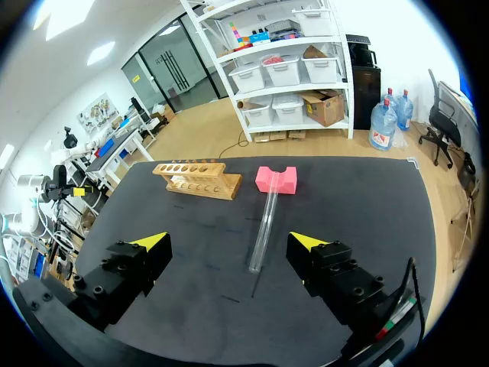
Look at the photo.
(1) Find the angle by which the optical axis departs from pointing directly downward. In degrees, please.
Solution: 44°
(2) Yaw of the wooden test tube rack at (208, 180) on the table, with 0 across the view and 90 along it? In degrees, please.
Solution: 19°
